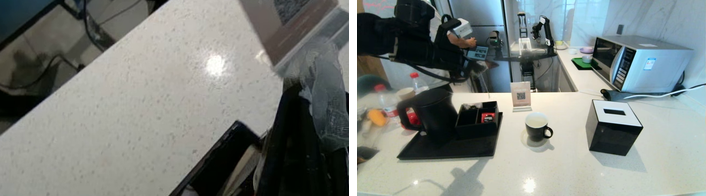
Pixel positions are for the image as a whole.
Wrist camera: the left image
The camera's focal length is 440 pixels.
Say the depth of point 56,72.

180.6 centimeters.

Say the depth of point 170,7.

56.2 centimeters.

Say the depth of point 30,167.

55.4 centimeters.

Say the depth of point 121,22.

141.6 centimeters.

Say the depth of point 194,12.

54.4 centimeters.

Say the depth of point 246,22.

51.0 centimeters.

